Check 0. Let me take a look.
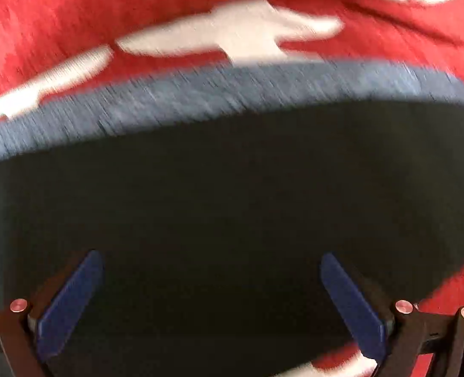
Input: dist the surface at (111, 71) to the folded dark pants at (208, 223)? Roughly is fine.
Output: about 0.13 m
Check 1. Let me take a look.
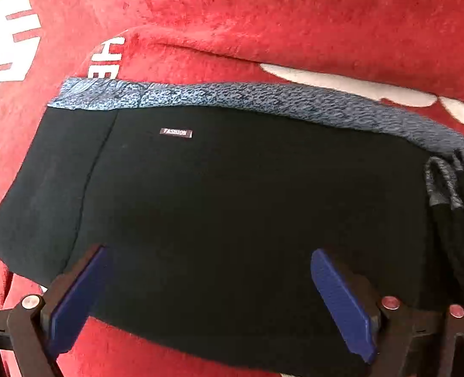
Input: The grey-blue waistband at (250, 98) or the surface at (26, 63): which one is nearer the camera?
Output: the grey-blue waistband at (250, 98)
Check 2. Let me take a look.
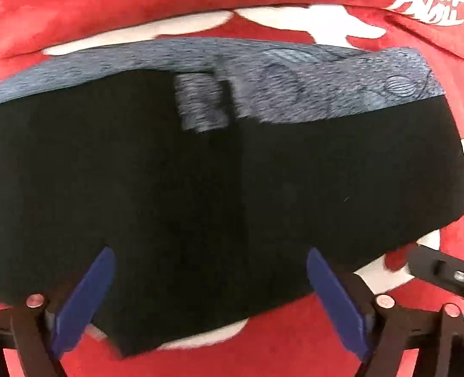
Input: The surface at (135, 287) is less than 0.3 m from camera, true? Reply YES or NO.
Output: YES
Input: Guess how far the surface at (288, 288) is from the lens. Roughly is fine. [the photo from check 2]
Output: about 0.16 m
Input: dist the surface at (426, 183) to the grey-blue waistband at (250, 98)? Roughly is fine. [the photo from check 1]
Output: about 0.15 m
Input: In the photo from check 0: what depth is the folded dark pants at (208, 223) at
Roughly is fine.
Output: about 0.14 m
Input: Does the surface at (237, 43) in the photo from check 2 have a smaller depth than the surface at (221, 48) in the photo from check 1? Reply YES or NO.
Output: YES
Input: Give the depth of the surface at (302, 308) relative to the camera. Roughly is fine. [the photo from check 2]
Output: about 0.17 m
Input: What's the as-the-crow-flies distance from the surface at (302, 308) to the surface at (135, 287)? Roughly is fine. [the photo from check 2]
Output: about 0.12 m
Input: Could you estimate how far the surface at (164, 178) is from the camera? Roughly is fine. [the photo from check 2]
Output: about 0.15 m
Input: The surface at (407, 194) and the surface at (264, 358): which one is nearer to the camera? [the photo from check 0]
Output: the surface at (264, 358)
